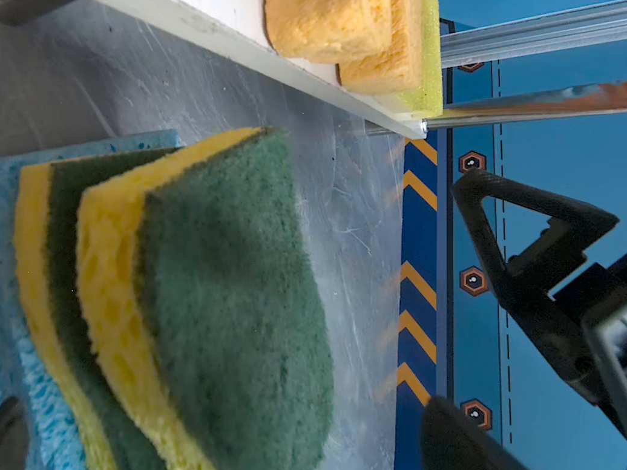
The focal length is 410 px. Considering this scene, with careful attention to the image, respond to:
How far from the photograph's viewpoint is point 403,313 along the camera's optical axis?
79.8 centimetres

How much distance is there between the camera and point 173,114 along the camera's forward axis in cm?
18.5

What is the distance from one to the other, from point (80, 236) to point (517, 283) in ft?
0.766

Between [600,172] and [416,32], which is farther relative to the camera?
[600,172]

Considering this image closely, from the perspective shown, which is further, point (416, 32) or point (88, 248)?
point (416, 32)

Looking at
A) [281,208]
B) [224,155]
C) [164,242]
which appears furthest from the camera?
[281,208]

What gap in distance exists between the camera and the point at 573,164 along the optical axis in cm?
76.5

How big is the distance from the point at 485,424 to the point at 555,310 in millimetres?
567

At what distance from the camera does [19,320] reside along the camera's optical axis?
9.1cm

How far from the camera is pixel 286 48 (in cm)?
13.7

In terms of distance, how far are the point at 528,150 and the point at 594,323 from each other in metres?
0.727

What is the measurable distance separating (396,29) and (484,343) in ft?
2.162

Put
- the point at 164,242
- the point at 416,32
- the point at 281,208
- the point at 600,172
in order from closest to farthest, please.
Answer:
1. the point at 164,242
2. the point at 281,208
3. the point at 416,32
4. the point at 600,172

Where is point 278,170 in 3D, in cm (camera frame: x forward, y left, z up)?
(11.8, 1.1, 1.8)

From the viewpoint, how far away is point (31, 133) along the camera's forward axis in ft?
0.389

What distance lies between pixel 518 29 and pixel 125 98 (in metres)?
0.822

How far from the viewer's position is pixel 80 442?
0.362 feet

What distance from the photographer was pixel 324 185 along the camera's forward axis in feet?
1.280

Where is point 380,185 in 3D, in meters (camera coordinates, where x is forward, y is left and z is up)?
(0.607, -0.089, 0.068)

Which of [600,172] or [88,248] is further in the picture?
[600,172]

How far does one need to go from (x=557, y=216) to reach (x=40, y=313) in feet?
0.780

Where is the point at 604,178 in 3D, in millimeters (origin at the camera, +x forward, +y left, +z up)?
(751, -445, 89)

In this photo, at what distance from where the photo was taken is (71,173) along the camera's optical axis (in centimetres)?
8.4
